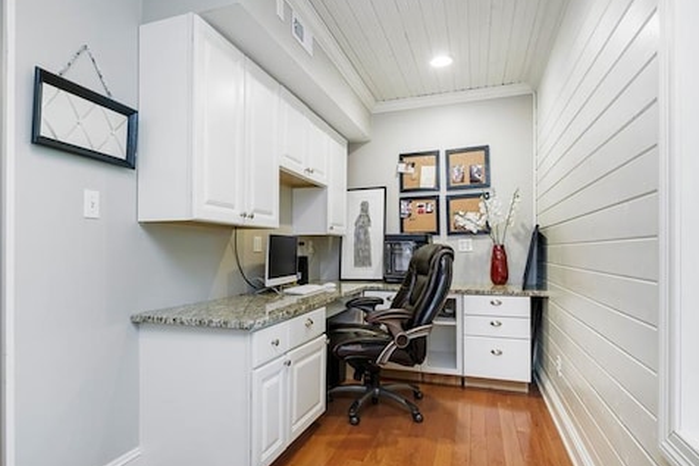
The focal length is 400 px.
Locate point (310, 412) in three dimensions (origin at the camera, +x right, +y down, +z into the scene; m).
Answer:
(-0.22, 1.00, 2.19)

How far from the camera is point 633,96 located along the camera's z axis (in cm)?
141

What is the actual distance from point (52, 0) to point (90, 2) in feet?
0.61

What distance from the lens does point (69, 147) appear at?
1480 mm

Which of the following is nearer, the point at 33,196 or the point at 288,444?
the point at 33,196

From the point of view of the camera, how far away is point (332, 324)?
3069 mm

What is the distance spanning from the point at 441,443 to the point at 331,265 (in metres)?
2.07

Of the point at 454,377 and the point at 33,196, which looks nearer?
the point at 33,196

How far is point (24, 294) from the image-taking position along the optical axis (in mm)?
1317

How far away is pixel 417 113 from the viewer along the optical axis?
13.0 feet

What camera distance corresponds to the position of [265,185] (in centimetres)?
235

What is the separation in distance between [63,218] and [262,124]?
1188mm

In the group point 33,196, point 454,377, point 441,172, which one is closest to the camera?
point 33,196

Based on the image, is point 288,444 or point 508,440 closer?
point 288,444

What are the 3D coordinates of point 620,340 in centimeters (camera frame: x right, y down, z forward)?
(94, 38, 150)

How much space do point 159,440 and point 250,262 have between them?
130cm

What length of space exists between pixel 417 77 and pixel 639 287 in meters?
2.62

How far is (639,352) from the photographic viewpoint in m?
1.32

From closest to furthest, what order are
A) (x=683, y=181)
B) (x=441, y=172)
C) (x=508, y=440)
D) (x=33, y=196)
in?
(x=683, y=181) → (x=33, y=196) → (x=508, y=440) → (x=441, y=172)

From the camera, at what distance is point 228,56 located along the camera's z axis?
203 centimetres

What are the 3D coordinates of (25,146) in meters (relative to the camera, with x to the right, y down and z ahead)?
(-1.16, -0.31, 1.35)

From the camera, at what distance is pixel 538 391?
3.11 m

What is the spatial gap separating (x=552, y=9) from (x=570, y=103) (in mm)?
629
